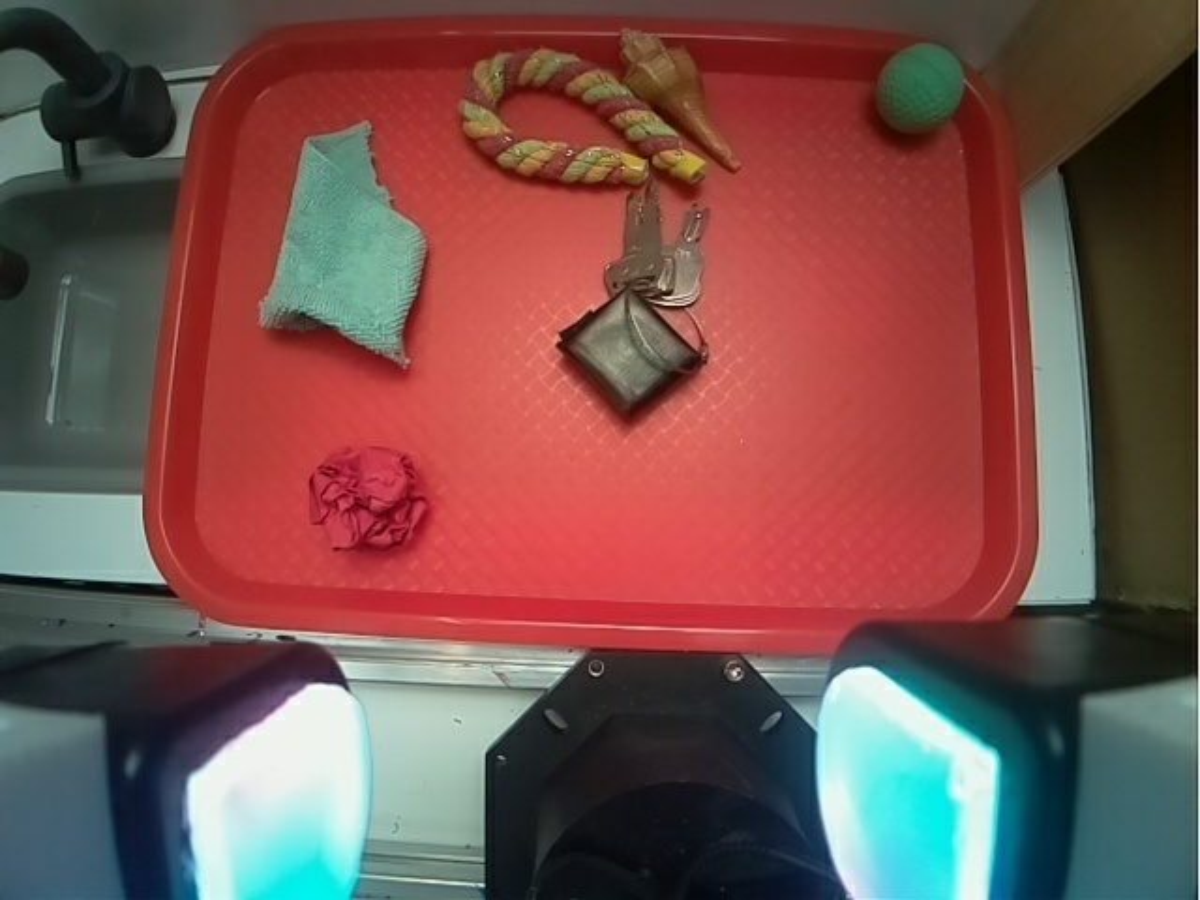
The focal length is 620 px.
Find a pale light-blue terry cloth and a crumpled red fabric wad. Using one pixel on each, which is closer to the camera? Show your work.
Pale light-blue terry cloth: pixel (342, 246), depth: about 29.9 cm
Crumpled red fabric wad: pixel (370, 495), depth: about 25.8 cm
Compare the depths: 25.8 < 29.9
Closer to the camera: crumpled red fabric wad
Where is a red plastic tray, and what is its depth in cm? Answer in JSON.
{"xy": [844, 565], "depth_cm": 28.6}
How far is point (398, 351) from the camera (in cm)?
28.0
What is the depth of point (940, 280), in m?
0.30
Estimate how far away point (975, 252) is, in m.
0.30
